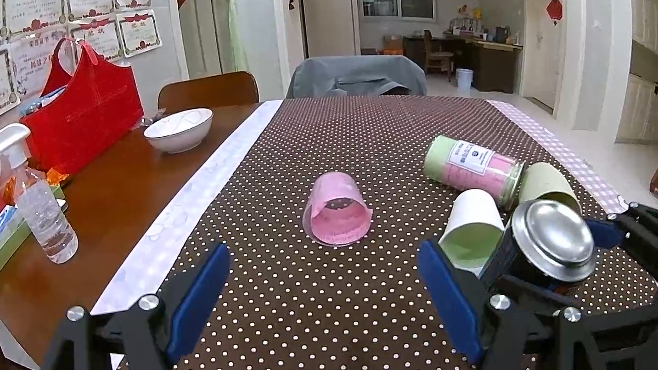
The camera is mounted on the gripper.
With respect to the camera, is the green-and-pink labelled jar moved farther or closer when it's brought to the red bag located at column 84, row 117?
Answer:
Farther
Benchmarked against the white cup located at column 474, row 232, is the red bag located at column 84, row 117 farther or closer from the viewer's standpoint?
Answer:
Farther
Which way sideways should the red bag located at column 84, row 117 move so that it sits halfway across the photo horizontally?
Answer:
Right
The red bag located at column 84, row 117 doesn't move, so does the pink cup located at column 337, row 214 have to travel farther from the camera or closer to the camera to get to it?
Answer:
Farther
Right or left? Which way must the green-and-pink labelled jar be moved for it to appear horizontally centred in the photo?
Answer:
Left
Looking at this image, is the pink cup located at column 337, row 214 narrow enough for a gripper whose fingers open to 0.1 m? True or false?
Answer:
True
